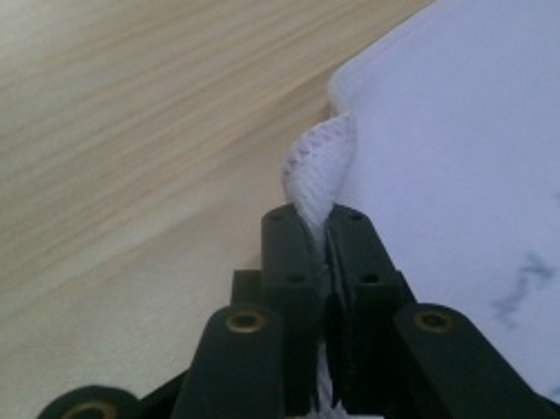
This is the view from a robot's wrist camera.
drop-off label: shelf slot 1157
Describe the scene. A black two-jaw gripper is pinching a piece of whitish fabric with a stitched edge. Below it is a pale wood-look surface, with a flat white item with a rounded corner and some grey markings on the right.
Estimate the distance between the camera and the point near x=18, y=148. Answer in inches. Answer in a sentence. Measured from the camera, the point near x=18, y=148 is 5.1 in away.
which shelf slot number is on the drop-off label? The label says shelf slot 1157.
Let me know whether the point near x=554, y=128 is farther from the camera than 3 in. yes
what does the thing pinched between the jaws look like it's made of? It looks like woven or knitted fabric.
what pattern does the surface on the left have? Light wood grain
